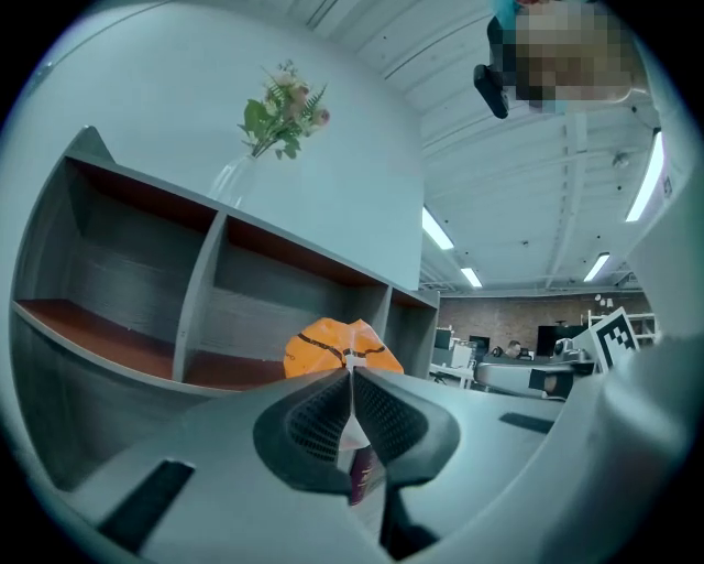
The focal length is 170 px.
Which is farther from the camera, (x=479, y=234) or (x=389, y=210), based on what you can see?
(x=479, y=234)

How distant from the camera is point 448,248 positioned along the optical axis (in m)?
2.303

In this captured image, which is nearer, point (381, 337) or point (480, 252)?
point (381, 337)

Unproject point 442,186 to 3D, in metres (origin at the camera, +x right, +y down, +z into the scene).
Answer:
(1.126, -1.214, 1.771)

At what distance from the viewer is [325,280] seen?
0.393 m

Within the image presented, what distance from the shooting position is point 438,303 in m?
0.500

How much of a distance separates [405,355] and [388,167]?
2.439 ft

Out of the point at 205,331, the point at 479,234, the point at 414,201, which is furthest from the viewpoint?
the point at 479,234

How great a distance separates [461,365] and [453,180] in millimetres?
2473

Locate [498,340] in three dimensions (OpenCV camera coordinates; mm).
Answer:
(3747, 1489, 3337)

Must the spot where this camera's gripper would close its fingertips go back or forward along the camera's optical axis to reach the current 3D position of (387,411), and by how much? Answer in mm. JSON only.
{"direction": "back", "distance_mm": 40}

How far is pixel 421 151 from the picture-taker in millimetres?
893

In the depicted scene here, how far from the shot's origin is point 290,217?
356mm

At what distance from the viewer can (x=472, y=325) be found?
3879mm

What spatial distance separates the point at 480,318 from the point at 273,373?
5.103m

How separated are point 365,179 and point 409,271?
38.6 cm

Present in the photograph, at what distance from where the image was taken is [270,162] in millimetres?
323

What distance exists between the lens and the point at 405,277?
0.622 metres

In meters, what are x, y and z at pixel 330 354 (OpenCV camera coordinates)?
(-0.016, 0.051, 0.114)

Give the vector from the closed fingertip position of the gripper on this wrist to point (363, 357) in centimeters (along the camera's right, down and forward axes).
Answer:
(0.0, 0.2, 0.7)

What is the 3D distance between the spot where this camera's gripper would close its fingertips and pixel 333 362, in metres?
0.022

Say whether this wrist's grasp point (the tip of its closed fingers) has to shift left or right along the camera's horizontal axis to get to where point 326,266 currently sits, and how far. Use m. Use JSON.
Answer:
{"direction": "left", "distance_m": 0.057}

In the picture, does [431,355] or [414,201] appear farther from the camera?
[414,201]

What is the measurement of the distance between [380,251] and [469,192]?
2098 mm

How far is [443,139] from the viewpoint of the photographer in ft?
3.972

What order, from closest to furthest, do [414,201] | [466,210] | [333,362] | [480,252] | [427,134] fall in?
[333,362], [414,201], [427,134], [466,210], [480,252]

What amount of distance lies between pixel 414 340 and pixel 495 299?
4835 millimetres
